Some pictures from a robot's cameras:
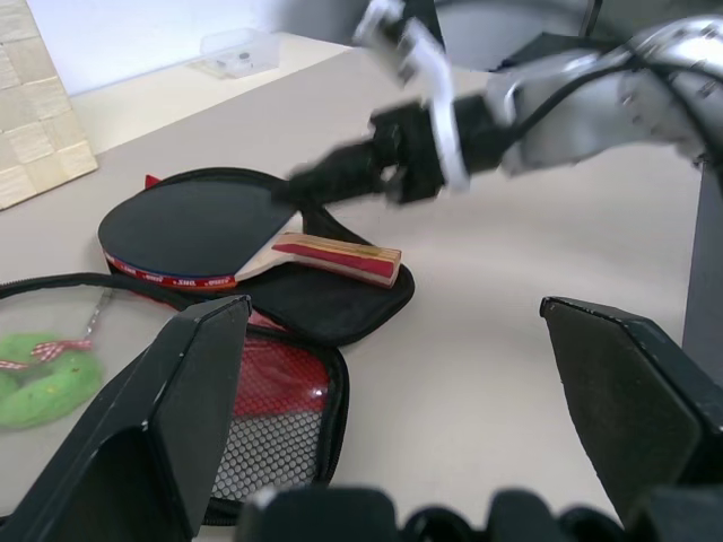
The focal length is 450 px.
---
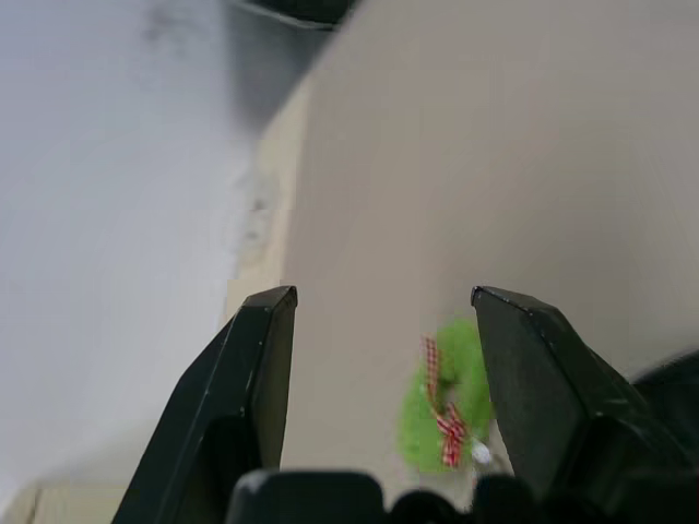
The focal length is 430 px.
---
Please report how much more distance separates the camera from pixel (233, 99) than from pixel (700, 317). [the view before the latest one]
Compared with pixel (700, 317), pixel (233, 99) is farther from the lens by 34.5 centimeters.

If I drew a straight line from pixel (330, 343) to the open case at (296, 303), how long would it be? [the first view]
The vector from pixel (330, 343) to the open case at (296, 303) has a length of 4.6 centimeters.

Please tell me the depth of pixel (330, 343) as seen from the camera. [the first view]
From where the picture was taken, pixel (330, 343) is about 28.7 centimeters away.

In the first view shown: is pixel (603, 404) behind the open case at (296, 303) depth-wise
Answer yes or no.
No.

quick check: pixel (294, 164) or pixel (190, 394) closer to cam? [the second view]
From the camera's viewpoint, the closer of pixel (294, 164) and pixel (190, 394) is pixel (190, 394).

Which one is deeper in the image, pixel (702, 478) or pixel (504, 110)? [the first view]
Of pixel (504, 110) and pixel (702, 478), the one sitting further away is pixel (504, 110).

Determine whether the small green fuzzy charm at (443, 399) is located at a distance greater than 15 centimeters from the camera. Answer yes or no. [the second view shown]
Yes.

